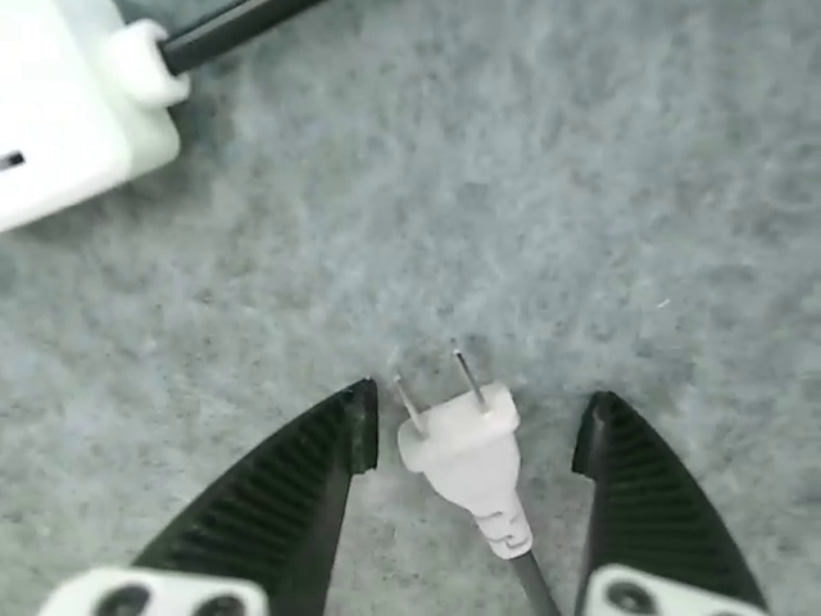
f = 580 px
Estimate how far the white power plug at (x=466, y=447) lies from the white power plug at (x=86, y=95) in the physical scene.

I'd say 9.3 centimeters.

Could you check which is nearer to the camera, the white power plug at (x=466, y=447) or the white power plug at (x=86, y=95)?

That would be the white power plug at (x=86, y=95).

